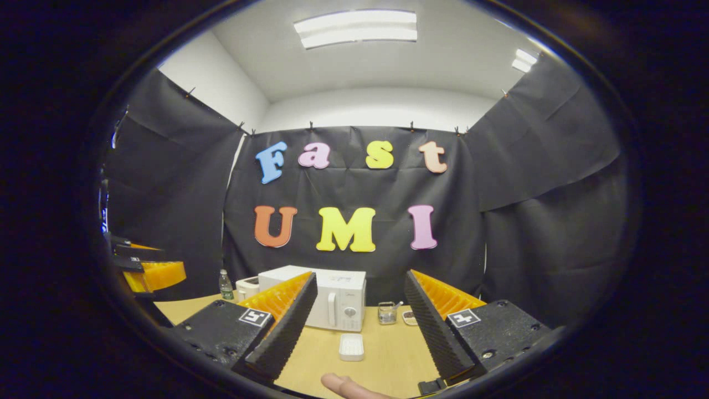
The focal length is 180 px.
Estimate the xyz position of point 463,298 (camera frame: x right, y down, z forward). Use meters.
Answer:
(0.071, 0.072, 0.085)

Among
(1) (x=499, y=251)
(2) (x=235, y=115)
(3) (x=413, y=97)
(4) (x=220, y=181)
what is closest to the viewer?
(1) (x=499, y=251)

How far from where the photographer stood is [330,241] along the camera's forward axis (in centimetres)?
104.8

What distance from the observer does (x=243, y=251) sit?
991 millimetres

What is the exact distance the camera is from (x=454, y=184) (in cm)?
106.5

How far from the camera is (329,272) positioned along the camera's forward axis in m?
0.775

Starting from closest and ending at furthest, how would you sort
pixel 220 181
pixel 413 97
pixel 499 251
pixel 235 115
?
pixel 499 251, pixel 220 181, pixel 235 115, pixel 413 97

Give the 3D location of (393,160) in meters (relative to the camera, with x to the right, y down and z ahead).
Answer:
(0.258, -0.342, 1.178)

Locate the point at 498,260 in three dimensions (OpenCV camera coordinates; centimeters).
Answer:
(84.6, 38.5, 74.8)

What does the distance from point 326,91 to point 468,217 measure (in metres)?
2.579

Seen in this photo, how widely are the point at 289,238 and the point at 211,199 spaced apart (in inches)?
25.98

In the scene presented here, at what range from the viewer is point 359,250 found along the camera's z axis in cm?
101.7

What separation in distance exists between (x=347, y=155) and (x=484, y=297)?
147.6cm

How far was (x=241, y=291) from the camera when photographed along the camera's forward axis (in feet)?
1.744

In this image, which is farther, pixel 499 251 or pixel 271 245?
pixel 271 245

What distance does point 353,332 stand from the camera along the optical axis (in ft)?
1.698

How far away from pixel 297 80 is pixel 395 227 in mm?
2563

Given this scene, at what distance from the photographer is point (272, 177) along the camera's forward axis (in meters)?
1.175

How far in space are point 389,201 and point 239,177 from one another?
1.167 metres

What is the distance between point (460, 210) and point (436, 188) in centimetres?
23.2

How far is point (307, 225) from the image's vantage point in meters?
1.078

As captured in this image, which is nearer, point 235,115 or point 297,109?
point 235,115
